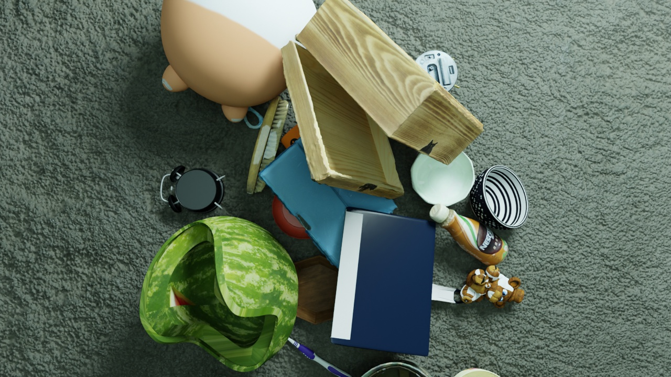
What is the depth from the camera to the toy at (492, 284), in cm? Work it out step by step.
Edges: (462, 287), (524, 295)
Physical span parallel to the image plane ≈ 11.8 cm
Apparent span = √((524 − 462)² + (295 − 287)²) = 63 px
Focal length ≈ 480 px
Distance = focal length × physical span / apparent span = 480 × 11.8 / 63 = 89.9 cm
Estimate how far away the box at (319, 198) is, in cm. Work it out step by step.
Edges: (259, 174), (340, 256)
Physical span parallel to the image plane ≈ 20.7 cm
Apparent span = √((340 − 259)² + (256 − 174)²) = 115 px
Distance = focal length × physical span / apparent span = 480 × 20.7 / 115 = 86.4 cm
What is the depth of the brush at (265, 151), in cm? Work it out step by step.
Edges: (281, 98), (251, 194)
Physical span parallel to the image plane ≈ 19.1 cm
Apparent span = √((281 − 251)² + (194 − 98)²) = 101 px
Distance = focal length × physical span / apparent span = 480 × 19.1 / 101 = 90.8 cm
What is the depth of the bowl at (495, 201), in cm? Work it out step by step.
Edges: (498, 165), (499, 229)
Physical span parallel to the image plane ≈ 12.2 cm
Apparent span = √((499 − 498)² + (229 − 165)²) = 64 px
Distance = focal length × physical span / apparent span = 480 × 12.2 / 64 = 91.5 cm
